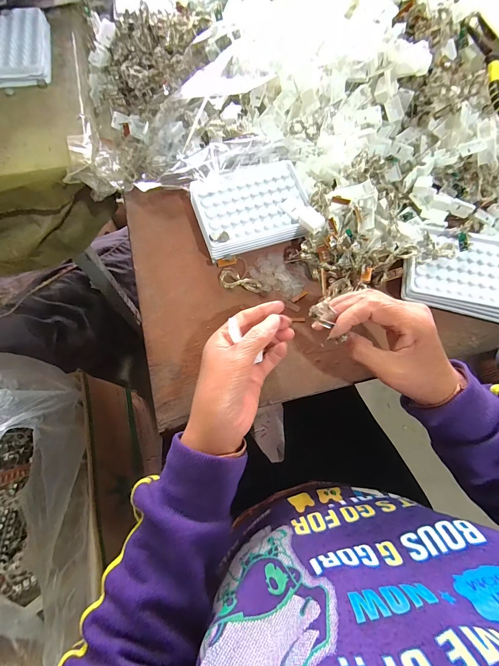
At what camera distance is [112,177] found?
0.40m

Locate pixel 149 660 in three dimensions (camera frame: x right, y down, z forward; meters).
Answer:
(-0.068, 0.223, 0.209)

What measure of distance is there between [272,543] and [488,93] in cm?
59.5

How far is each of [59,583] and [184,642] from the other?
0.31 metres

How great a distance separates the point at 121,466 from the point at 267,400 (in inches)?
15.89

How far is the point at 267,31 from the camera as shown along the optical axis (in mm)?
406

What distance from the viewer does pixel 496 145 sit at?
399mm

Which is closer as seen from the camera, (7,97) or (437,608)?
(437,608)

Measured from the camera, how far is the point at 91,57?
1.394 feet

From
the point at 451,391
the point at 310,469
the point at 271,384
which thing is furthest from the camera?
the point at 310,469

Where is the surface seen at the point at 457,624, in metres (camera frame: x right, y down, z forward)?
(0.117, 0.163, 0.172)

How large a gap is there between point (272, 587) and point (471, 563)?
5.57 inches

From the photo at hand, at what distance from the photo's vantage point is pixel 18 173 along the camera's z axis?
34.5cm

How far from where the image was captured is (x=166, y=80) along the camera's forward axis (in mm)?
402

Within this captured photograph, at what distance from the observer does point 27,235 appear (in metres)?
0.43

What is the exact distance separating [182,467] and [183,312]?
6.62 inches

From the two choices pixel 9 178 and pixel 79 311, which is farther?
pixel 79 311

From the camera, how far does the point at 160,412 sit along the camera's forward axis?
0.31 m

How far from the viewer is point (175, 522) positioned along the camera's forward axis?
226 mm

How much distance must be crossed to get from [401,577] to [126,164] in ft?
1.65

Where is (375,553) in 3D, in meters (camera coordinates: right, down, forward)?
(0.096, 0.169, 0.235)

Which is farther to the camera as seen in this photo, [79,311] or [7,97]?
[79,311]

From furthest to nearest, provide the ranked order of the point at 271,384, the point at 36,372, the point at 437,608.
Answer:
the point at 36,372
the point at 271,384
the point at 437,608
